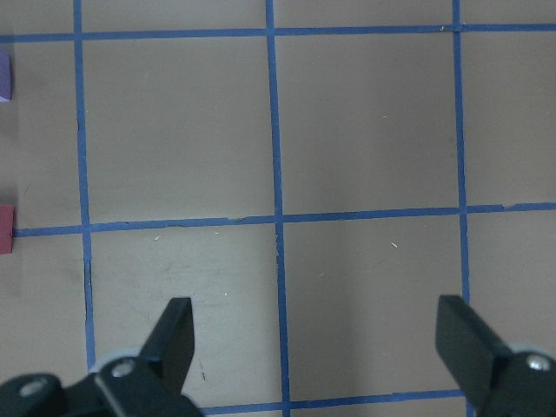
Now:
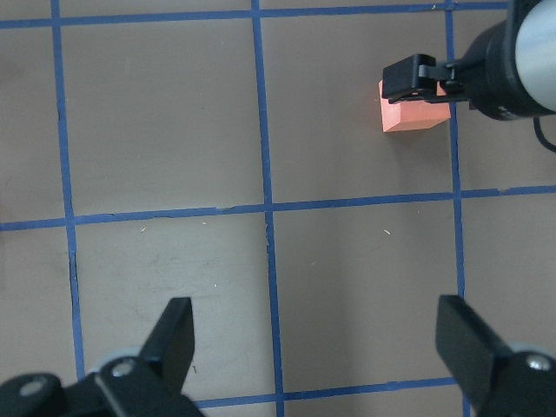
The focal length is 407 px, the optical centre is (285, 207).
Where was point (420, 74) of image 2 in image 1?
moved
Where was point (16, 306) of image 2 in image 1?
[31, 310]
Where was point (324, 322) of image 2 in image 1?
[331, 332]
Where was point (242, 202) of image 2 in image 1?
[254, 213]
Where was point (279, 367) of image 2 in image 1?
[286, 376]
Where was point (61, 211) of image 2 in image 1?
[77, 219]
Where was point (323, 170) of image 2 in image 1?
[333, 184]
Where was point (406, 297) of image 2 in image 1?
[412, 309]
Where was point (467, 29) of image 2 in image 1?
[474, 50]
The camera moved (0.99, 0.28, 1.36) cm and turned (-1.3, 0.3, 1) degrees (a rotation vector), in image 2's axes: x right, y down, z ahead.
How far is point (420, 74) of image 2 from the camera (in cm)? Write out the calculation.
Match in image 1: it moved, so can't triangulate
Depth by eye ≈ 33.3 cm
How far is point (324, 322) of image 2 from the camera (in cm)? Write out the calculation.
Match in image 1: (331, 332)
Lens distortion: small
Corrected for the turn = (331, 332) rotated by (1.3, -0.3, -1) degrees = (331, 321)
Disparity in x = 331 − 324 = 7 px, too small to triangulate
Depth by eye ≈ 50.9 cm
